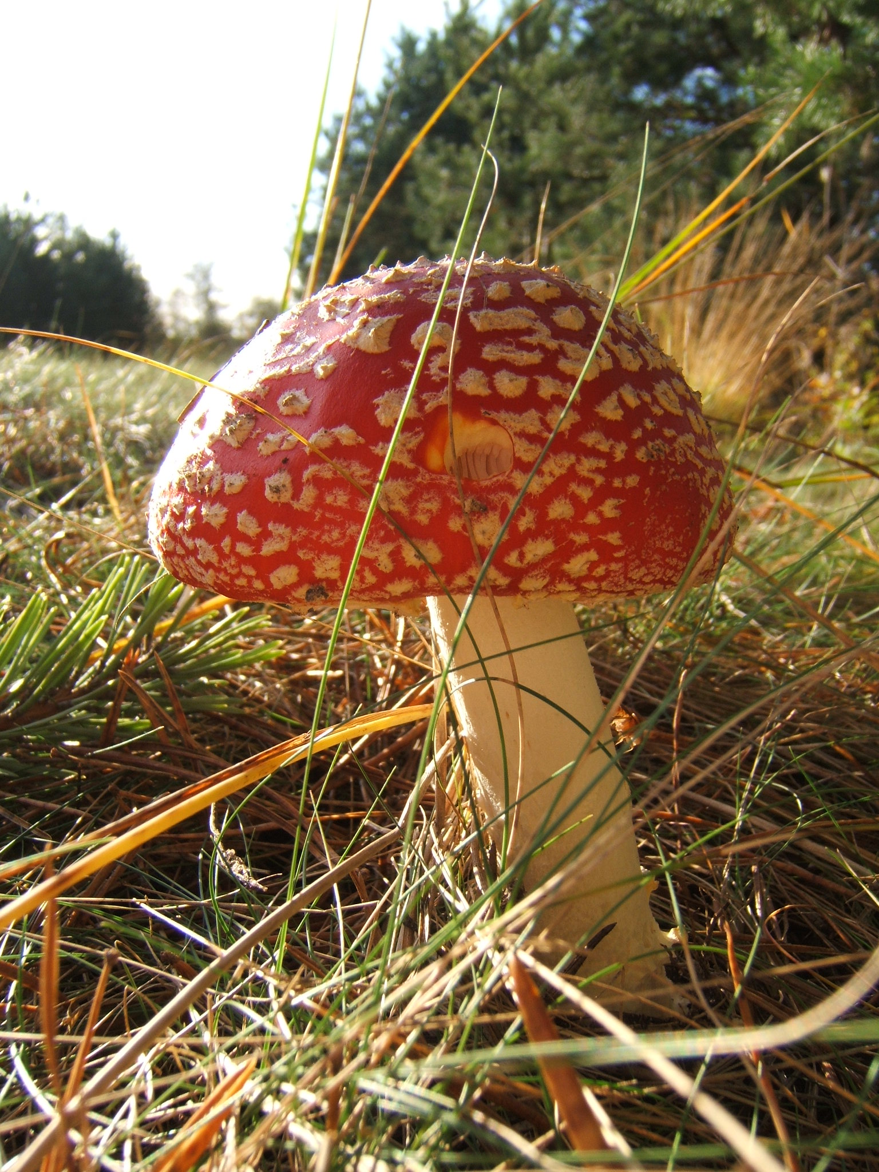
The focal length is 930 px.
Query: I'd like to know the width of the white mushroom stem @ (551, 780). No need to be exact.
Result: 26 millimetres
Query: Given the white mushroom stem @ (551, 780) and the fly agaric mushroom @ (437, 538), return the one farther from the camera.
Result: the white mushroom stem
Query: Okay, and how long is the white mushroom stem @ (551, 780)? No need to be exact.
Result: 78 millimetres
